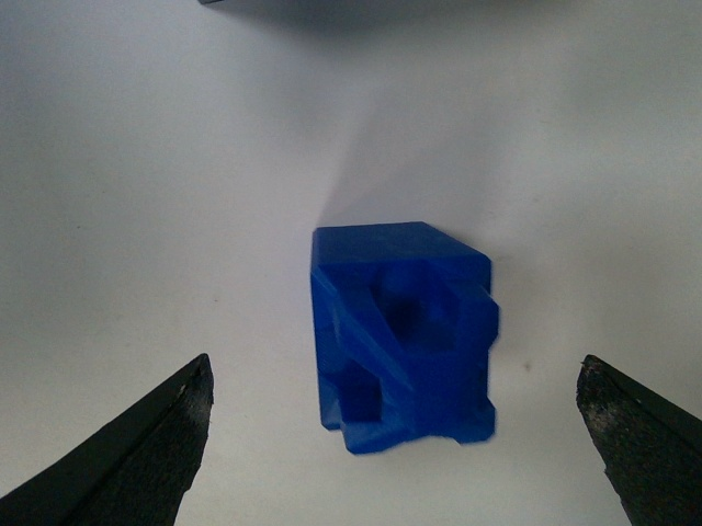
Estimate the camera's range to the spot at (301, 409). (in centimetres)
Approx. 19.1 cm
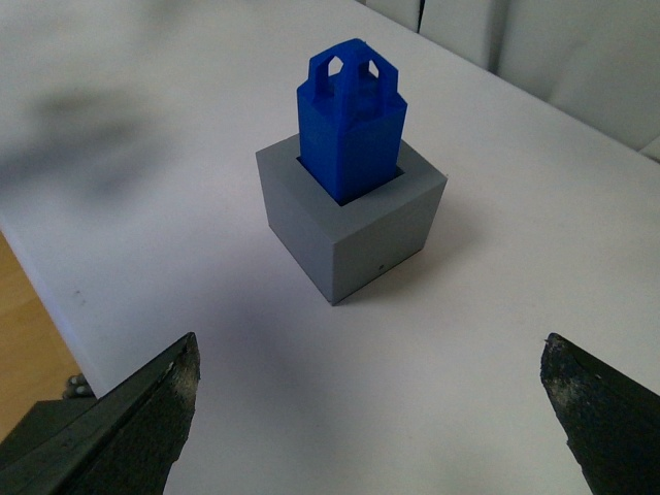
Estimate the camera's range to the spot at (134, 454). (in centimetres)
Approx. 7.1 cm
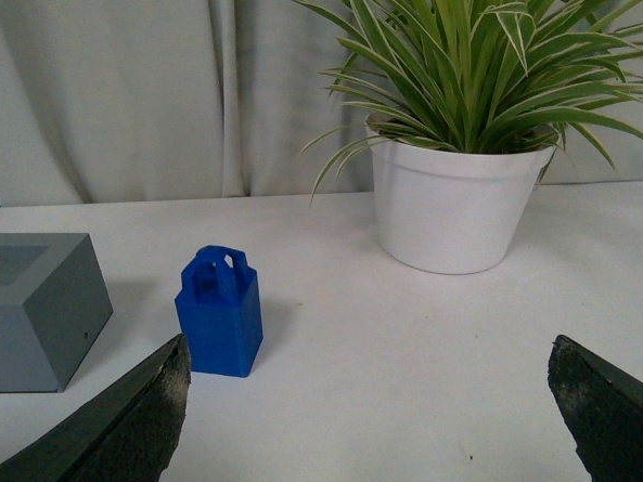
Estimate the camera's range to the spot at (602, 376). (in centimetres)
Approx. 8.1 cm
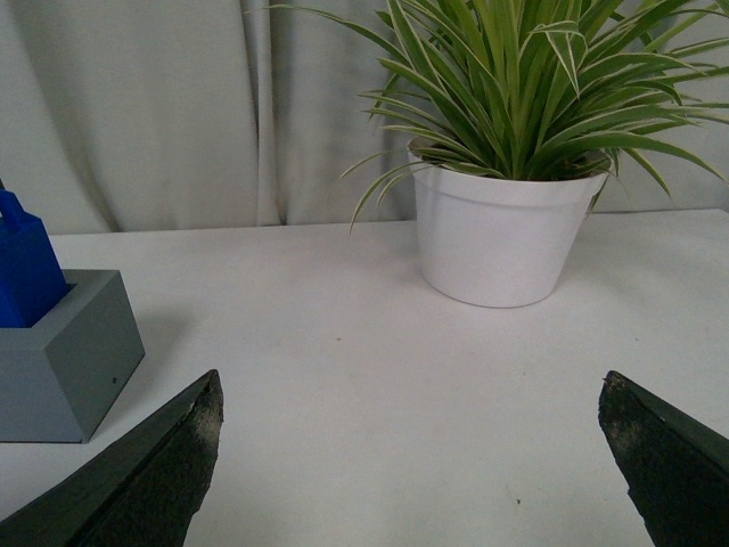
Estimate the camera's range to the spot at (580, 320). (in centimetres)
Approx. 42.4 cm
